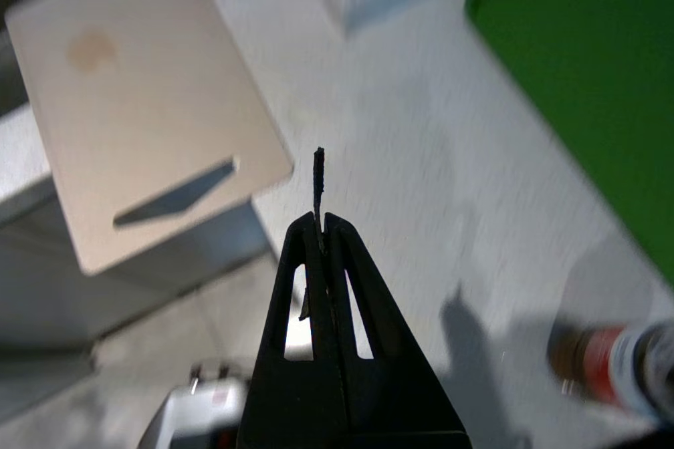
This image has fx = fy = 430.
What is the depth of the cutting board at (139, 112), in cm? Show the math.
Actual size ≈ 24.8 cm
Opposite edges: (43, 143), (251, 78)
Apparent size = √((251 - 43)² + (143 - 78)²) = 218 px
Depth = focal length · actual size / apparent size = 430 · 24.8 / 218 = 48.9 cm
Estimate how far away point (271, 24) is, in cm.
49.6
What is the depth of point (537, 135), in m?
0.41
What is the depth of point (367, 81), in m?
0.46
